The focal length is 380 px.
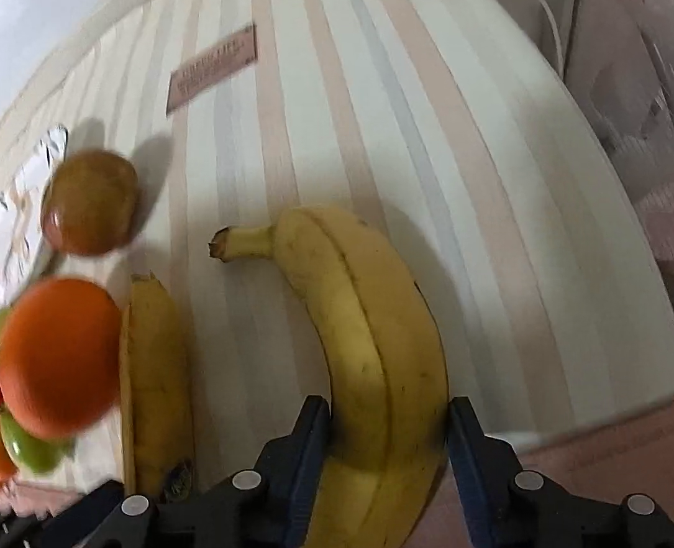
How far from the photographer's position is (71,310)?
0.147 meters

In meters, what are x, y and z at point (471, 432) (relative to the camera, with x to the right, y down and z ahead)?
(0.034, 0.040, 0.089)

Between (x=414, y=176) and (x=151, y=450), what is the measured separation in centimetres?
15.3

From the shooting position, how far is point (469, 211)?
0.433ft

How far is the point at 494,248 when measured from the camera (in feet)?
0.413

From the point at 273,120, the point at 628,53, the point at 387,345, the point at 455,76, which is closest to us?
the point at 387,345

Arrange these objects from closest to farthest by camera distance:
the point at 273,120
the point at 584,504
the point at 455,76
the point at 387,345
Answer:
the point at 584,504 < the point at 387,345 < the point at 455,76 < the point at 273,120

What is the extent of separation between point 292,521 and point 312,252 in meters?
0.079

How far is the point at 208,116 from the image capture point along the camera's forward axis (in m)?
0.198

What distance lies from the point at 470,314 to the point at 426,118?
8.2 centimetres

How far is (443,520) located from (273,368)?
0.285 feet

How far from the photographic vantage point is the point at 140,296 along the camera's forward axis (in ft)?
0.490

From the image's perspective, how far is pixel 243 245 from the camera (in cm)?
15.4

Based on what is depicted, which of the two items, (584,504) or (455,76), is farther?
(455,76)

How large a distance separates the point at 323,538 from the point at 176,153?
0.201 metres

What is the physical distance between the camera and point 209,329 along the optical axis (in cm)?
16.3

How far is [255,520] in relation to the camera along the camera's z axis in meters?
0.067

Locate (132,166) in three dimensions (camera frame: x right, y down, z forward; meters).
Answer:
(-0.133, -0.071, 0.218)

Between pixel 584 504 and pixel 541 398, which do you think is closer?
pixel 584 504

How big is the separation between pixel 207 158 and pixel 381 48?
0.103 m

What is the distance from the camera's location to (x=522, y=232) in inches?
4.86

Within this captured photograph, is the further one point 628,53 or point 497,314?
point 628,53

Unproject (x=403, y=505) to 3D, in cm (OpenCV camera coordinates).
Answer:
(1.8, 6.7, 9.6)
